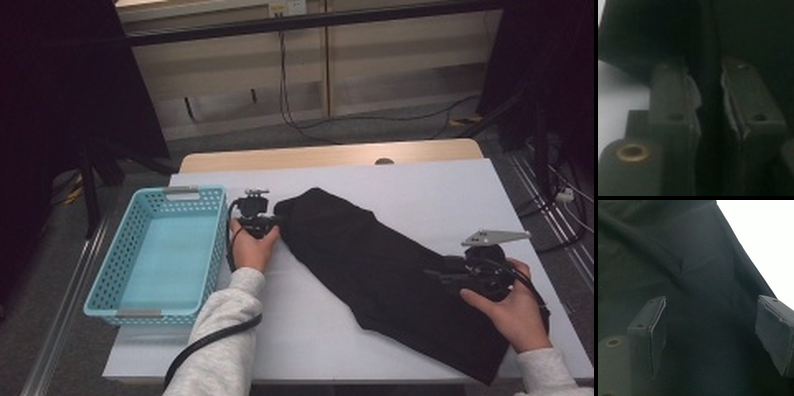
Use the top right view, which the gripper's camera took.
By my estimate, point (599, 15) is 11.2 centimetres from the camera.
The depth of point (624, 193) is 6.2 centimetres.
Subtracting the depth of point (741, 191) from that of point (602, 88) gives 3.0 centimetres.
From the viewpoint of this photo, point (765, 180) is 7.9 centimetres away.
